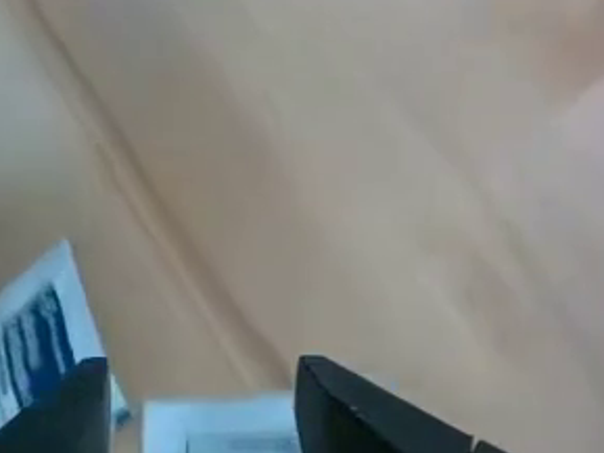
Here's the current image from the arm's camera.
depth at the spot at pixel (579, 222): 14.2 cm
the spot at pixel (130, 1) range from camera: 19.3 cm
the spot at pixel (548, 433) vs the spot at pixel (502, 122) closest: the spot at pixel (548, 433)
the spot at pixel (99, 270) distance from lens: 15.8 cm
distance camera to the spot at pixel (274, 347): 14.2 cm
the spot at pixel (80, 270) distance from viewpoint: 15.9 cm
